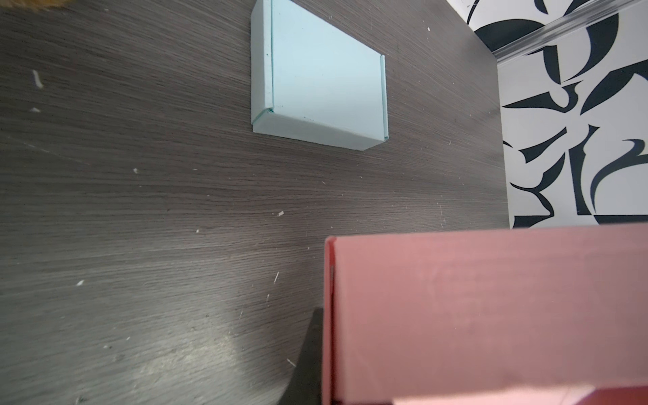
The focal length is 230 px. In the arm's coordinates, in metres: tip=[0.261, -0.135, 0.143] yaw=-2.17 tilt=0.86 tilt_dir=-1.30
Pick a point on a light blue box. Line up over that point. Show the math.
Light blue box: at (318, 73)
Spot straight below the gripper: (238, 275)
Gap right in the picture ≈ 0.049 m
Gap up in the picture ≈ 0.174 m
Picture right, in the arm's axes = (cos(yaw), sin(yaw)) = (cos(-2.17), sin(-2.17)) = (-0.564, -0.826)
Picture up, in the arm's axes = (-sin(yaw), cos(yaw)) = (0.826, -0.564)
Move = gap right * picture right + gap up * picture up = 0.049 * (-0.564, -0.826) + 0.174 * (0.826, -0.564) = (0.116, -0.139) m
Goal = tip + move = (0.261, -0.135) + (0.116, -0.139) = (0.377, -0.274) m
Distance to move = sqrt(0.116^2 + (-0.139)^2) = 0.181 m
Lined up already (within 0.02 m)? 0.181 >= 0.02, so no
